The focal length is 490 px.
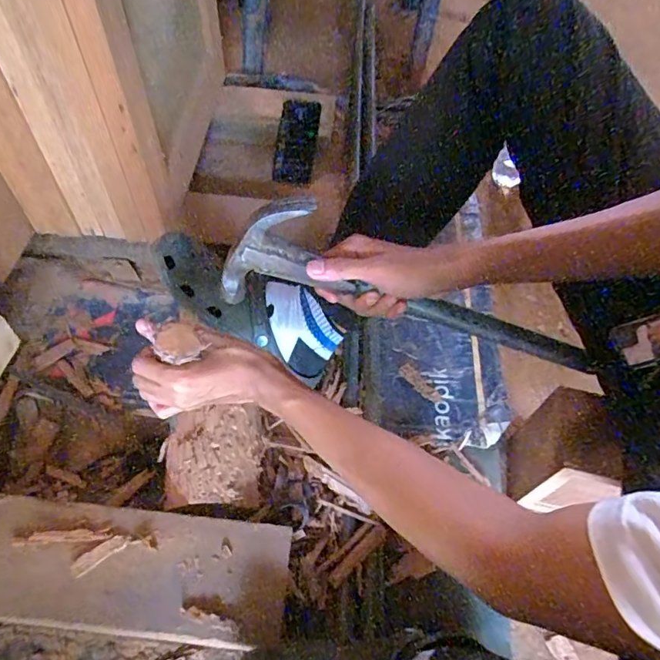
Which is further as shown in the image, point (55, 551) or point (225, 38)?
point (225, 38)

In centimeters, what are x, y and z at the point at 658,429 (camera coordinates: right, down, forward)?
(27.2, 8.5, 43.6)

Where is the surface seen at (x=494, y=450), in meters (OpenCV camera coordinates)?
(0.217, 0.163, 0.674)

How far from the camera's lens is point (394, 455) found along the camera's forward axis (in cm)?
36.5

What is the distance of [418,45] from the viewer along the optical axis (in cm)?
127.2

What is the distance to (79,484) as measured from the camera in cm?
56.6

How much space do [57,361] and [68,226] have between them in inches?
8.37

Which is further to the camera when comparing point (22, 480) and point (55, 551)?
point (22, 480)

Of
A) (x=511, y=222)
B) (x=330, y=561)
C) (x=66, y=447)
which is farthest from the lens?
(x=511, y=222)

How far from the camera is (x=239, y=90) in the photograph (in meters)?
1.028

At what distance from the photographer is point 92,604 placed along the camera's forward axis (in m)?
0.448

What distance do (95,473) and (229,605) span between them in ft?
0.804

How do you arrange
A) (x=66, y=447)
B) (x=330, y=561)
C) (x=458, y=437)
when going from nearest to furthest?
(x=330, y=561), (x=66, y=447), (x=458, y=437)

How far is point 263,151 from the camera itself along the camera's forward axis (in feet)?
3.134

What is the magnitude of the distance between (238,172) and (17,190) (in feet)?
1.256

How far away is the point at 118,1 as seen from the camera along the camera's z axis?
2.802 feet

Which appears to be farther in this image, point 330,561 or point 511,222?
point 511,222

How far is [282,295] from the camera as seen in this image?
2.033ft

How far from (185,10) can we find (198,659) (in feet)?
3.800

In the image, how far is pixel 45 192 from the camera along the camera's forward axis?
68.5 centimetres

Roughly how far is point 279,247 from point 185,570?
33.7 cm

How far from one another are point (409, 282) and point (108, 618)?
0.428 meters

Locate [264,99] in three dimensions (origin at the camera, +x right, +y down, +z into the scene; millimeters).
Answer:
(-139, -471, 1019)
